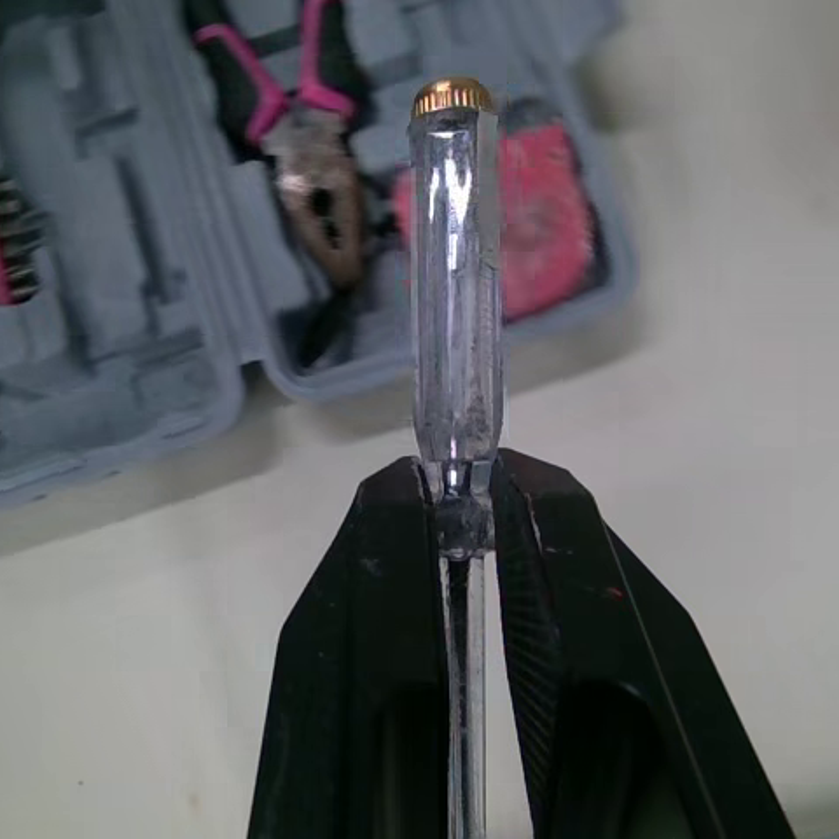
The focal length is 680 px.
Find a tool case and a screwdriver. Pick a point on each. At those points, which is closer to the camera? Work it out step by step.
Tool case: at (175, 284), depth ~ 22.1 cm
Screwdriver: at (455, 236), depth ~ 9.7 cm
Depths: 9.7 < 22.1
Closer to the camera: screwdriver
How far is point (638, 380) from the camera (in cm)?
22.2
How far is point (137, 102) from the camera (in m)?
0.23
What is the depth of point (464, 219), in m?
0.10
